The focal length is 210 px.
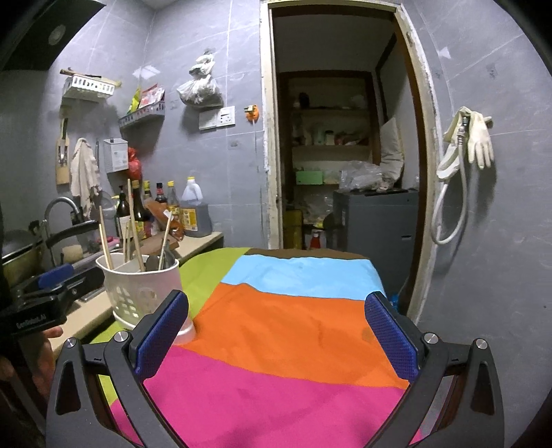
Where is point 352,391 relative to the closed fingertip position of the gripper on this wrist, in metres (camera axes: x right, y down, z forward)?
(0.090, 0.151, 0.052)

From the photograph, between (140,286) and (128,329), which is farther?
(128,329)

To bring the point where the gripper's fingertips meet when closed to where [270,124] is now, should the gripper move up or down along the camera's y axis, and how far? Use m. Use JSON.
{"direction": "up", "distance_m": 0.464}

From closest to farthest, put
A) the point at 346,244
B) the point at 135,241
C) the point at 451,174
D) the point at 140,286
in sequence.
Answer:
the point at 140,286, the point at 135,241, the point at 451,174, the point at 346,244

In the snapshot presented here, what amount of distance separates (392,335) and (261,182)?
2.672 feet

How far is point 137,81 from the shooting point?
0.81m

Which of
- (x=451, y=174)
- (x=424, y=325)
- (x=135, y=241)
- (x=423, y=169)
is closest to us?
(x=135, y=241)

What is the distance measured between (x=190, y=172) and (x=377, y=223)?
103.2 cm

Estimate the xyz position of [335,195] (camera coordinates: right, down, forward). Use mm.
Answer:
(454, -257, 1516)

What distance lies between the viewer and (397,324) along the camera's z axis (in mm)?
72

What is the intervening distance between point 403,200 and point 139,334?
4.346 feet

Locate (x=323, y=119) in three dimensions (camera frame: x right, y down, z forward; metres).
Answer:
(0.493, -1.116, 1.882)

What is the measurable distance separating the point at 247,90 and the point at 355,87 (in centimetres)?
160.3

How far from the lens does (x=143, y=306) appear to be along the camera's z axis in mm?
259

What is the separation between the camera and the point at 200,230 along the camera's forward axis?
839 mm

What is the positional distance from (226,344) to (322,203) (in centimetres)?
187.1

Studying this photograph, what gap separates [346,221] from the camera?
1194 mm

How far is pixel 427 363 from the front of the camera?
4.7 centimetres

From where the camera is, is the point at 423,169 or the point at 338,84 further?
the point at 338,84

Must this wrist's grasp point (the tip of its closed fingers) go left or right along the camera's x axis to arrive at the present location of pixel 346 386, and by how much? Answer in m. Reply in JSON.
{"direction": "right", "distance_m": 0.085}

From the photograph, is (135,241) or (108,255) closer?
(135,241)

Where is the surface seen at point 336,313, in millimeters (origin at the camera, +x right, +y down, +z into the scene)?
(109, 144, 338)

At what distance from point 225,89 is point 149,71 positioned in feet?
1.86

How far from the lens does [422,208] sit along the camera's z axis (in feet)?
2.64

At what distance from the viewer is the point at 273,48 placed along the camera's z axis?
71.2cm

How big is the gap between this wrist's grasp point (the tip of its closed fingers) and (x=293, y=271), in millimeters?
373

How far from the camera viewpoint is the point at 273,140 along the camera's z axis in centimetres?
80.4
